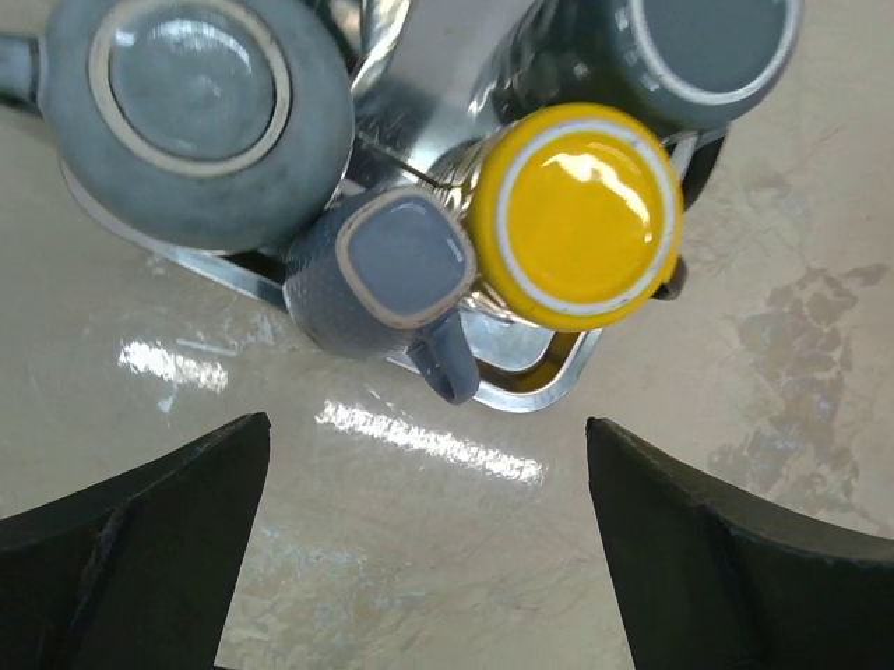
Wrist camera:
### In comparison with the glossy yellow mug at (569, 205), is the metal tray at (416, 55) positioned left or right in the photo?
Left.

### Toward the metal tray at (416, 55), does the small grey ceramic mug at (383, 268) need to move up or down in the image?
Up.

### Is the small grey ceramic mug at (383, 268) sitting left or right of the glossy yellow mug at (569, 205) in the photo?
Left.

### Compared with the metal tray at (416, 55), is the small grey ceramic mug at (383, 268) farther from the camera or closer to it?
Closer.

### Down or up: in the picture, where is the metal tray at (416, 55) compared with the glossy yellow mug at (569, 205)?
Up.

